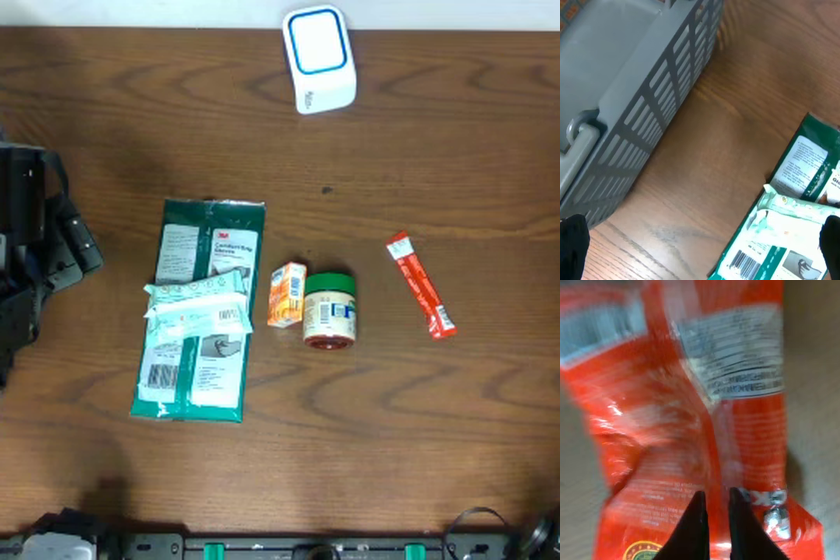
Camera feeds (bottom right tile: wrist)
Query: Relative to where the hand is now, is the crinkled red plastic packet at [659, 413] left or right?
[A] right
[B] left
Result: [B] left
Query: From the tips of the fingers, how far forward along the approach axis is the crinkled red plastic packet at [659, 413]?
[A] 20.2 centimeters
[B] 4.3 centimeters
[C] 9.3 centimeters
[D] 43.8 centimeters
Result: [B] 4.3 centimeters
